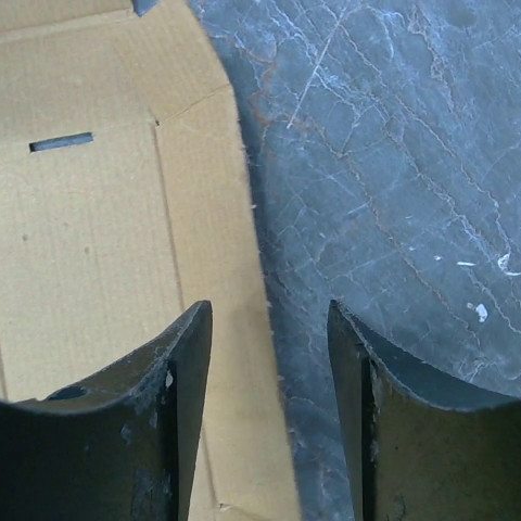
Quick sanity check: is the plain brown cardboard box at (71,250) closer than 60 mm to the end effector tips?
no
